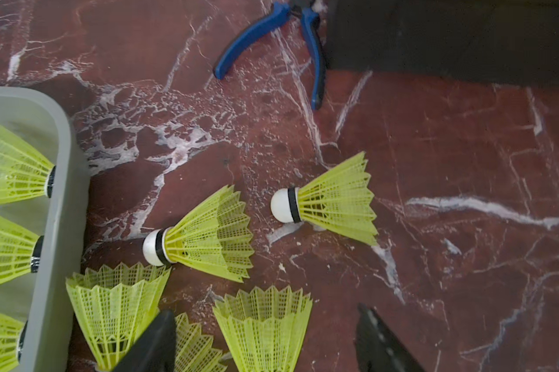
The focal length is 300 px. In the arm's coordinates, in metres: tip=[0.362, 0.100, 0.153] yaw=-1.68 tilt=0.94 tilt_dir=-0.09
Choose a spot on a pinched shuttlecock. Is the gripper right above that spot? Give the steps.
Pinched shuttlecock: pixel (1, 172)
Spot straight below the gripper: (269, 321)
Gap right in the picture ≈ -0.202 m
Gap up in the picture ≈ 0.093 m
Picture right, in the arm's axes = (cos(yaw), sin(yaw)) = (cos(-1.68), sin(-1.68)) = (-0.109, -0.994)
Picture up, in the arm's axes = (-sin(yaw), cos(yaw)) = (0.994, -0.109)
Move = gap right × picture right + gap up × picture up = -0.202 × (-0.109, -0.994) + 0.093 × (0.994, -0.109) = (0.114, 0.191) m
New position = tip + move = (0.362, 0.100) + (0.114, 0.191) = (0.476, 0.291) m
Length of the move = √(0.114² + 0.191²) = 0.222 m
Lined up (within 0.02 m)? 0.222 ≥ 0.02, so no
